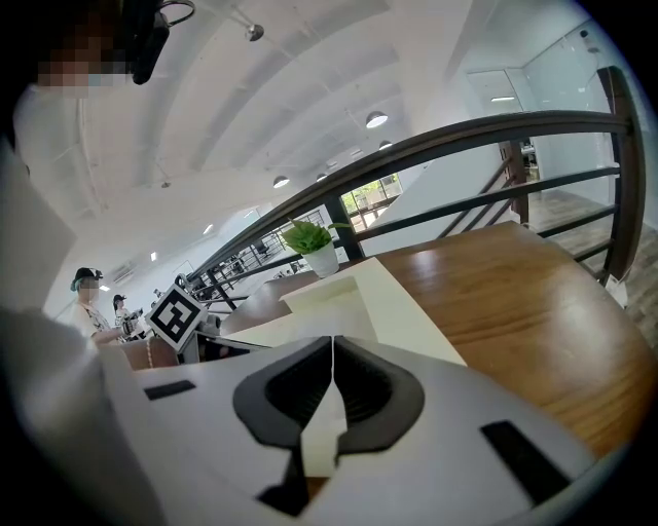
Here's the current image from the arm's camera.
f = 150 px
1. Of the two, the spot at <375, 139> and the folder at <399, 314>, which one is farther back?
The spot at <375, 139>
2. Need the closer of the spot at <257, 146> and the spot at <252, 182> to the camera.
The spot at <257, 146>
3. The spot at <204, 211> — depth in cm? Roughly is fine. Write numbers in words.
Three hundred fifteen centimetres
